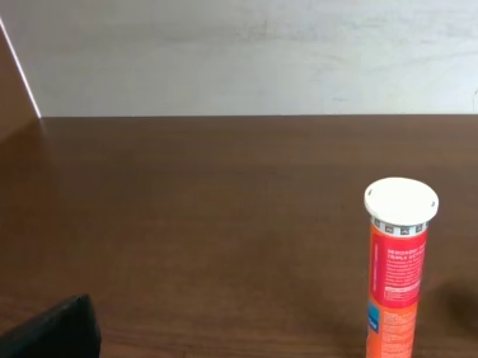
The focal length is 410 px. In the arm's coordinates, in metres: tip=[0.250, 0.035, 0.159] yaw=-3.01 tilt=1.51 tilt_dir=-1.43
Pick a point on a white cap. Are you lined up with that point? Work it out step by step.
White cap: pixel (399, 198)
Going straight down, the gripper lands: below the picture
Gap right in the picture: about 0.042 m
Gap up in the picture: about 0.091 m
Picture right, in the arm's axes = (cos(yaw), sin(yaw)) = (cos(-3.01), sin(-3.01)) = (-0.991, -0.131)
Picture up, in the arm's axes = (-sin(yaw), cos(yaw)) = (0.131, -0.991)
Move = gap right * picture right + gap up * picture up = 0.042 * (-0.991, -0.131) + 0.091 * (0.131, -0.991) = (-0.030, -0.096) m
Target = tip + move = (0.250, 0.035) + (-0.030, -0.096) = (0.220, -0.061) m
Distance to move = sqrt((-0.030)^2 + (-0.096)^2) = 0.101 m
Lined up (within 0.02 m)? 0.101 >= 0.02, so no
